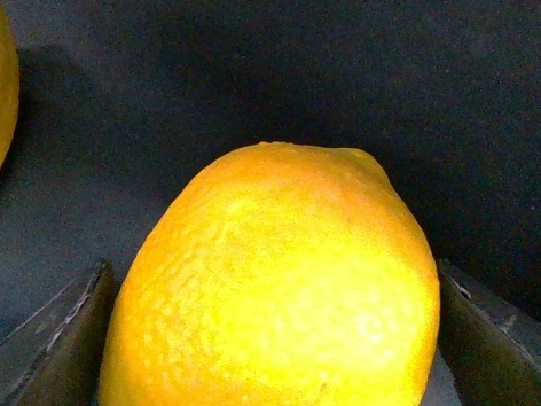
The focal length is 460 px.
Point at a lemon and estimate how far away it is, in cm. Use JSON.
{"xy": [275, 295], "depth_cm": 7.0}
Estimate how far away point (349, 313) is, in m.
0.070
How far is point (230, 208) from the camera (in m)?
0.078
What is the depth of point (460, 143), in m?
0.151
